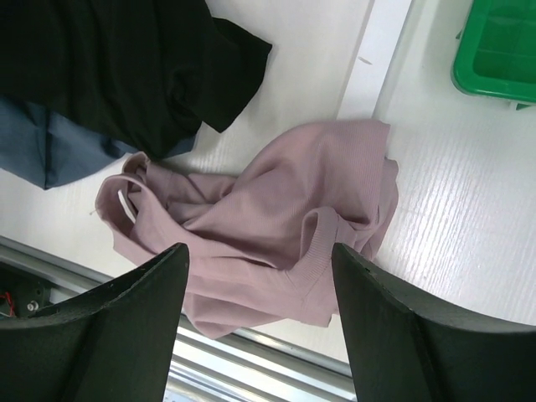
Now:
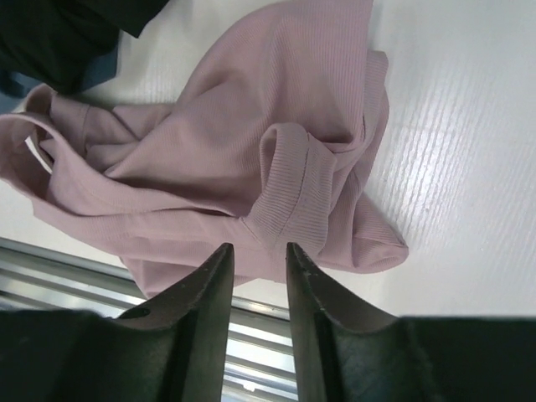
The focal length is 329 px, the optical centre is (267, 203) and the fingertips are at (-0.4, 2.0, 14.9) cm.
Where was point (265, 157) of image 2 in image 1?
[305, 228]
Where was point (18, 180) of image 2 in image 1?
[110, 221]
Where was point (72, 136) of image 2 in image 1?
[159, 194]
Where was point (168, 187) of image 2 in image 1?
[228, 240]
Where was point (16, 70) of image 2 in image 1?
[120, 140]
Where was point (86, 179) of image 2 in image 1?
[167, 228]
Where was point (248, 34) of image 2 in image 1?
[299, 139]
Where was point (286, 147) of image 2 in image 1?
[323, 226]
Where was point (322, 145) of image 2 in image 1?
[347, 223]
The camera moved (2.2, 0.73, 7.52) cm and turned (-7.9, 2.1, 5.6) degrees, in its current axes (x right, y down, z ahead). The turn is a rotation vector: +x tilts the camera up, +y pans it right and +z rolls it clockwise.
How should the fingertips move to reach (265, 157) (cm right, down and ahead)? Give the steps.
Same point in image 1: (305, 228)
Lens distortion: small
Without the rotation = (305, 228) rotated by (7.9, -2.1, -5.6) degrees = (293, 179)
Disparity in x = 293 − 265 = 28 px
Pixels from centre = 293 − 267 = 26 px
Depth = (focal length × move right − pixels from centre × move ahead) / disparity = (329 × 2.2 − 26 × 7.52) / 28 = (723.8 − 195.52) / 28 = 528.28 / 28 = 18.9 cm
Right of the camera = (x − centre x) × depth / focal length = (265 − 267) × 18.9 / 329 = -0.1 cm
Down from the camera = (y − centre y) × depth / focal length = (157 − 203) × 18.9 / 329 = -2.6 cm
Offset = (right, down, depth) − fingertips = (-0.1, -2.6, 18.9) − (-0.4, 2.0, 14.9) = (0.3, -4.6, 4.0) cm
If I closed now, would that point be between the fingertips? no
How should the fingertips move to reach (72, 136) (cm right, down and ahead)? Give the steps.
Same point in image 1: (159, 194)
Lens distortion: small
Without the rotation = (159, 194) rotated by (7.9, -2.1, -5.6) degrees = (142, 159)
Disparity in x = 142 − 72 = 70 px
Pixels from centre = 142 − 267 = -125 px
Depth = (focal length × move right − pixels from centre × move ahead) / disparity = (329 × 2.2 − (-125) × 7.52) / 70 = (723.8 − (-940)) / 70 = 1663.8 / 70 = 23.8 cm
Right of the camera ≈ -14.4 cm
Down from the camera ≈ -4.9 cm
Offset = (right, down, depth) − fingertips = (-14.4, -4.9, 23.8) − (-0.4, 2.0, 14.9) = (-14.0, -6.9, 8.9) cm
If I closed now, would that point be between the fingertips? no
